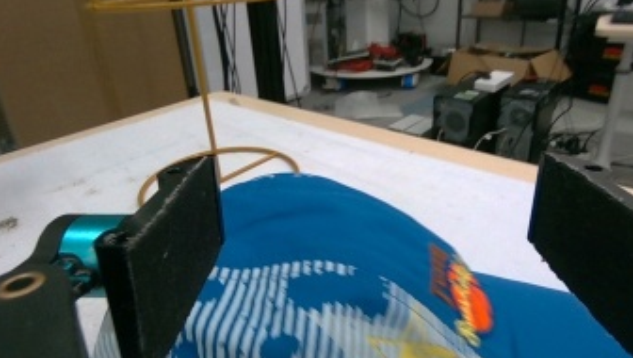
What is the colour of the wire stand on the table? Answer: Gold or yellow
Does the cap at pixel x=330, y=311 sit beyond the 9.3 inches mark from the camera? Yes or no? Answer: no
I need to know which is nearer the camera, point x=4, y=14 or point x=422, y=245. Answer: point x=422, y=245
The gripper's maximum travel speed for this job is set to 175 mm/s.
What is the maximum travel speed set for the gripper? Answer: The maximum travel speed is set to 175 mm/s.
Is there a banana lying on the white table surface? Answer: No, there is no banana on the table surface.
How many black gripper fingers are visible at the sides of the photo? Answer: Two
